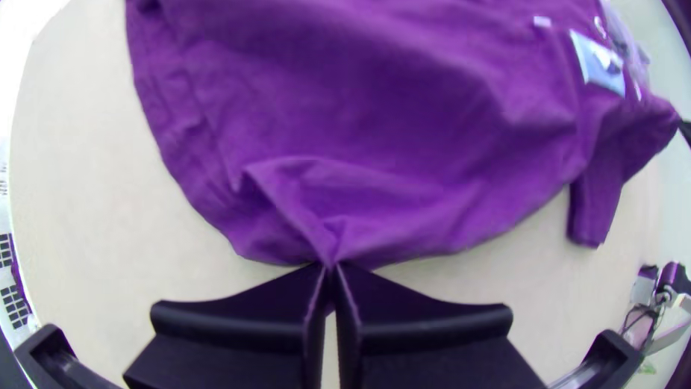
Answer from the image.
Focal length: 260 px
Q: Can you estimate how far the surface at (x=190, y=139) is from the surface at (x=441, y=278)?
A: The distance is about 17.1 cm.
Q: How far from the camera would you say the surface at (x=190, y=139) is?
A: About 12.1 cm from the camera.
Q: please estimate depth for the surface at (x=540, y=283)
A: I'd estimate 16.4 cm.
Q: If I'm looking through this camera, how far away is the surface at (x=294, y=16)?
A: About 10.9 cm.
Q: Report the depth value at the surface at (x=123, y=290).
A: Approximately 12.2 cm.
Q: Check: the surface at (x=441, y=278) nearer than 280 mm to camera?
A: yep
